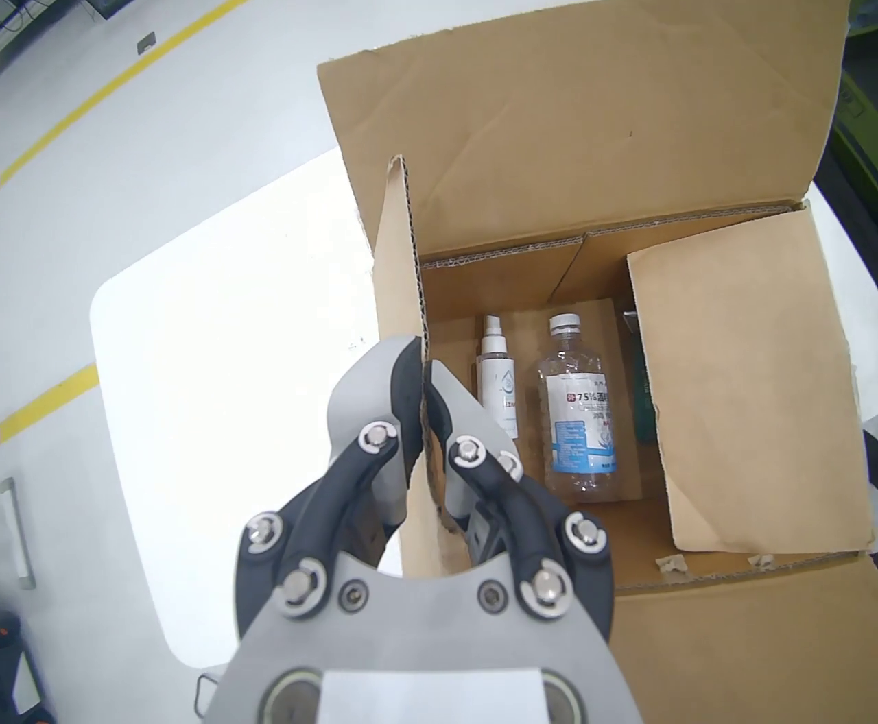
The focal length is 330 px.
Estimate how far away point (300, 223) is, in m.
0.44
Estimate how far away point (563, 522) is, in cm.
7.4
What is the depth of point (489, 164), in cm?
18.9
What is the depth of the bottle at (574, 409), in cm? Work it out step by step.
Physical size ≈ 17.1 cm
Edges: (565, 314), (583, 502)
Size in the image = √((583 − 565)² + (502 − 314)²) = 189 px
Distance from the camera = focal length × physical size ÷ size in the image = 330 × 17.1 ÷ 189 = 29.9 cm
